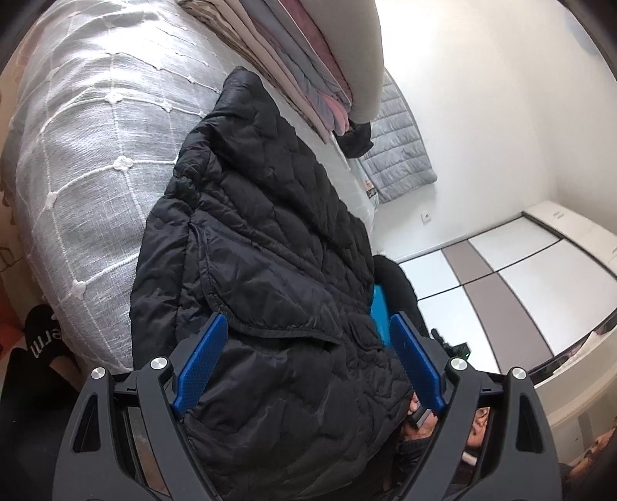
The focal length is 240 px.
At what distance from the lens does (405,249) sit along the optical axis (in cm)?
222.4

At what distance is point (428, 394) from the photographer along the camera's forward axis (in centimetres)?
6.5

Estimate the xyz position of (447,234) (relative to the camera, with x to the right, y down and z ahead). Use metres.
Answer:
(1.372, -0.166, 2.040)

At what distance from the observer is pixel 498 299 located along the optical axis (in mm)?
1104

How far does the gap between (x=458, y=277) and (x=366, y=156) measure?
1.24 m

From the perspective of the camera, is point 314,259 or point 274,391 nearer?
point 274,391

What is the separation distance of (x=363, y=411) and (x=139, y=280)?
309mm

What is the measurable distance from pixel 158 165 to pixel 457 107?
2.37 m

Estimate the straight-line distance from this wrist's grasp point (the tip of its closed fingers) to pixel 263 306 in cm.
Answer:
6.0

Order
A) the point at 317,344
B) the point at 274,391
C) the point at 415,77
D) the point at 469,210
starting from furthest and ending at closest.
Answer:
the point at 469,210 > the point at 415,77 > the point at 317,344 > the point at 274,391

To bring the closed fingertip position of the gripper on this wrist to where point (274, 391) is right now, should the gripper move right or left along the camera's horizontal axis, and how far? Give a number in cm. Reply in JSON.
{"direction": "left", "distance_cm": 2.4}

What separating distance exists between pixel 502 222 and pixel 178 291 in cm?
265.0

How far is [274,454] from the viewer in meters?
0.13

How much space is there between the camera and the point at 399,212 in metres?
2.11

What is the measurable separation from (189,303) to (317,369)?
5.34 inches

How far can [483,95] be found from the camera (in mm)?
1378

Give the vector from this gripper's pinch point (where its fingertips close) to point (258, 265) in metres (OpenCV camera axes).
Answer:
(-0.039, -0.023, 0.062)

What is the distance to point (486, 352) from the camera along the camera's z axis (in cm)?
86.7

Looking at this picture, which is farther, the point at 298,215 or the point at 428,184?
the point at 428,184

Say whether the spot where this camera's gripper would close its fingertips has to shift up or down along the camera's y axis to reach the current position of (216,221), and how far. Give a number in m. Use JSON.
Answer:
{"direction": "up", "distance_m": 0.062}

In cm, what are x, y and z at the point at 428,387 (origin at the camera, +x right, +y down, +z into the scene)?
(4.3, 4.8, 6.6)

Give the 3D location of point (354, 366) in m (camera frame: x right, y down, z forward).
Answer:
(0.072, 0.174, 0.328)

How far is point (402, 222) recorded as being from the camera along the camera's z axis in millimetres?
2137

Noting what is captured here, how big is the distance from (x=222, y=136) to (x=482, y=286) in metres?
1.73

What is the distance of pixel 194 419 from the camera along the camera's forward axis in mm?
112

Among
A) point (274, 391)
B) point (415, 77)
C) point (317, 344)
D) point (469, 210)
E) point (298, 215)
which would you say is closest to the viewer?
point (274, 391)

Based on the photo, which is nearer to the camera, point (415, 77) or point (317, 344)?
point (317, 344)
